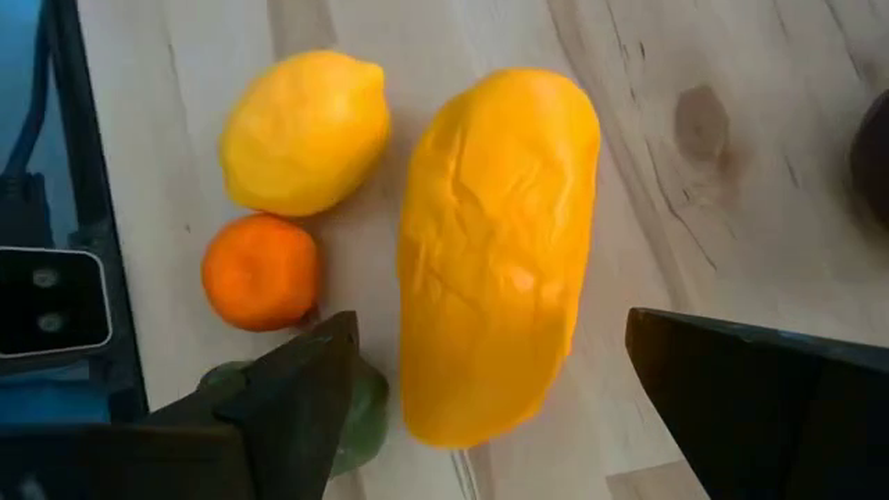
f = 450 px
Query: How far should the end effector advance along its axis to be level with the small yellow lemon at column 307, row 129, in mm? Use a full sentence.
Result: Moving straight along its axis, the tool tip reaches the level of the small yellow lemon at column 307, row 129 after 51mm.
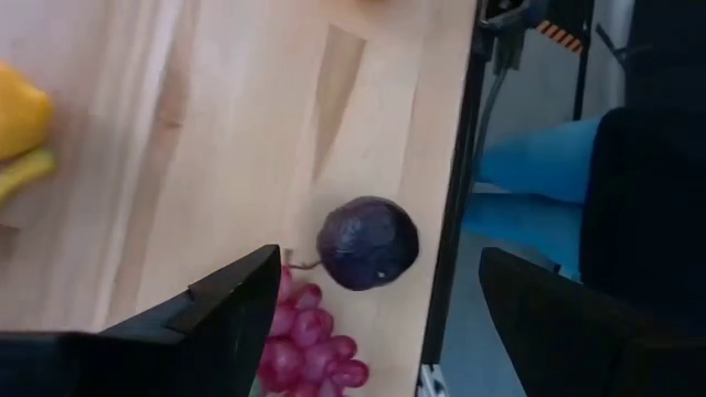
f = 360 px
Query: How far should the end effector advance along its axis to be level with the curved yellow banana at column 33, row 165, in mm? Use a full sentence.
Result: Moving straight along its axis, the tool tip reaches the level of the curved yellow banana at column 33, row 165 after 64mm.
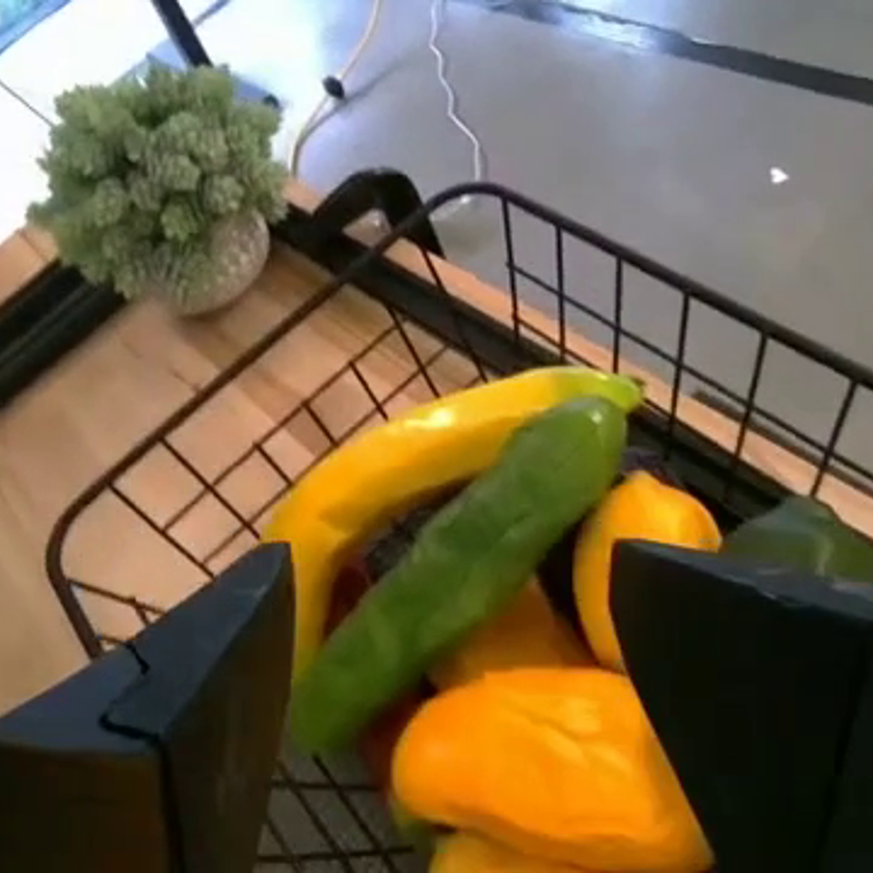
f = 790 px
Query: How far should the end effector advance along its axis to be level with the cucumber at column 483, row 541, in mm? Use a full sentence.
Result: Moving straight along its axis, the tool tip reaches the level of the cucumber at column 483, row 541 after 130mm.
